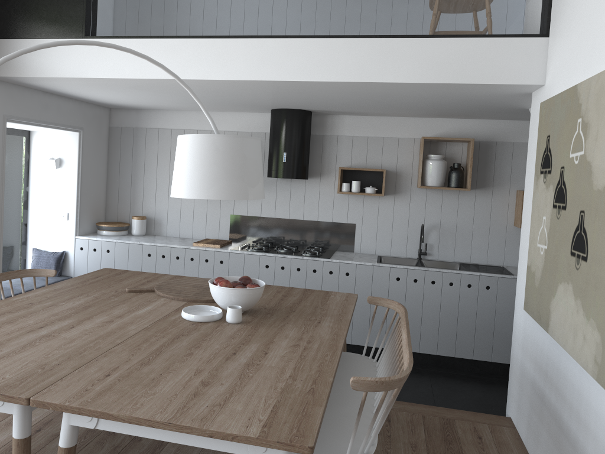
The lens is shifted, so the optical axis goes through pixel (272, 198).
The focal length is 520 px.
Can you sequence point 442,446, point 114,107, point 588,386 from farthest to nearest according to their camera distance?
point 114,107, point 442,446, point 588,386

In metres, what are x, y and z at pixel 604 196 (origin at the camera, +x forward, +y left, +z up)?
(2.04, -1.30, 0.01)

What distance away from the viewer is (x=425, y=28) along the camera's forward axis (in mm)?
3400

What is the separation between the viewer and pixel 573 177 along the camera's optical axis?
2.40m

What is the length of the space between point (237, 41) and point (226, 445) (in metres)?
2.71

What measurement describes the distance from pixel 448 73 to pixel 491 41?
0.31 metres

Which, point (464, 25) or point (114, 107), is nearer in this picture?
point (464, 25)

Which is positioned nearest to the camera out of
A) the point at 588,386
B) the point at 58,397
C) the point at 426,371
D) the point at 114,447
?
the point at 58,397

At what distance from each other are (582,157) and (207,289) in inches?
85.2

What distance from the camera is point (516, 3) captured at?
3.27 metres

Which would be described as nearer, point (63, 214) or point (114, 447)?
point (114, 447)

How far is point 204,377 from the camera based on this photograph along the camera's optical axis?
6.40 ft

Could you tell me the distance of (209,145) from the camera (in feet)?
7.58

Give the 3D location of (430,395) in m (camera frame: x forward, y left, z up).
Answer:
(4.08, -1.24, -1.53)

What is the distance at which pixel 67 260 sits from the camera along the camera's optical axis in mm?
5481

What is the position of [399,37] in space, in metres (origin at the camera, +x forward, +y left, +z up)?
(3.36, -0.82, 1.04)

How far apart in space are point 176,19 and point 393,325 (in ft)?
10.5

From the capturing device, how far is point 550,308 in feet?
8.52

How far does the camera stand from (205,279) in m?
3.59

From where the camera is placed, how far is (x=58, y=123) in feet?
16.5

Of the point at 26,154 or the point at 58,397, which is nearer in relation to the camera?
the point at 58,397

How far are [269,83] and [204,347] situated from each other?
6.72ft

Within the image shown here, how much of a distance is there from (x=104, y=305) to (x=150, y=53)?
6.10 feet
